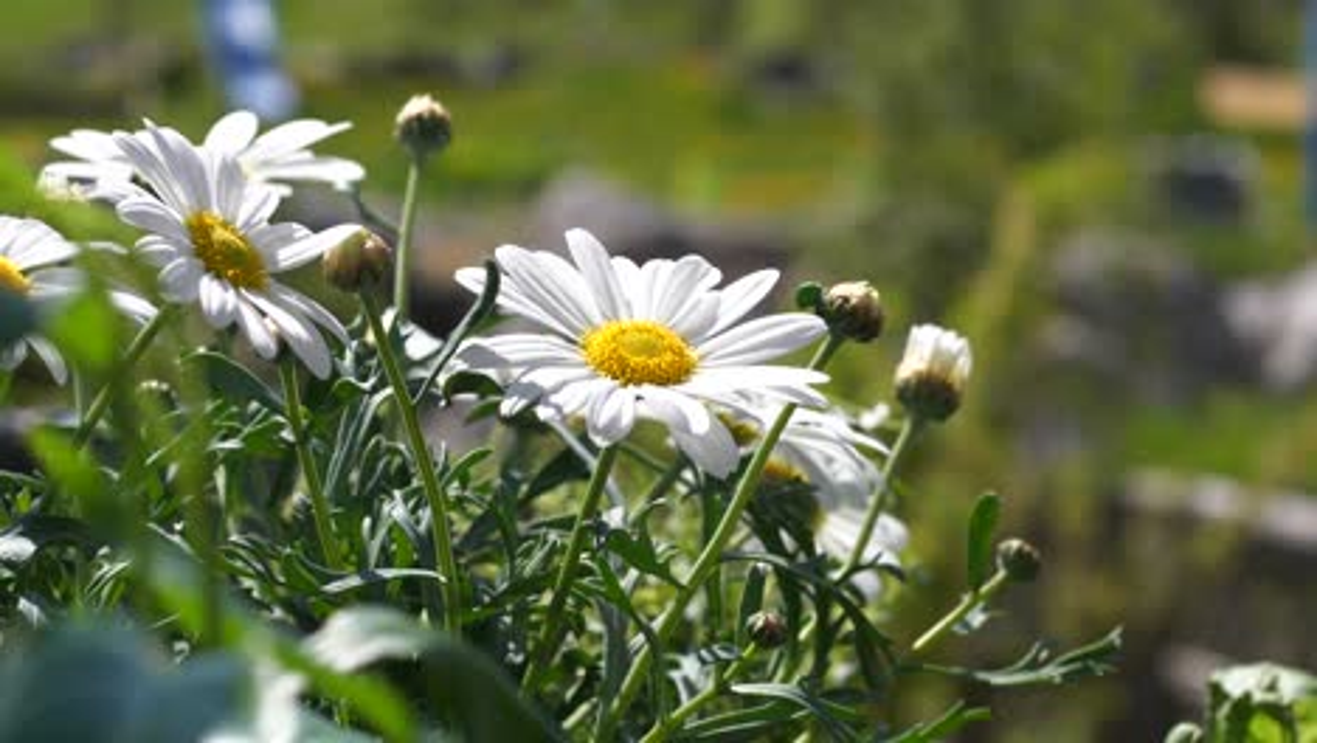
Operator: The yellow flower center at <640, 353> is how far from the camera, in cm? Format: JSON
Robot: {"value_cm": 51.2}
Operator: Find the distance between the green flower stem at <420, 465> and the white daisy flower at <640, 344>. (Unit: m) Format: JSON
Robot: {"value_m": 0.059}
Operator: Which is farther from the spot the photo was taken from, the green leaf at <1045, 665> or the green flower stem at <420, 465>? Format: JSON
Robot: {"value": "green leaf"}
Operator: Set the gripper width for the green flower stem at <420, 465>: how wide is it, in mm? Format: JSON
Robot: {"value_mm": 2}
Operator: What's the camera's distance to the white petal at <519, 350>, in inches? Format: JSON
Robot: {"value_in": 19.8}
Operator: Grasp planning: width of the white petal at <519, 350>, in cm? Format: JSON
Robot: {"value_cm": 0.5}
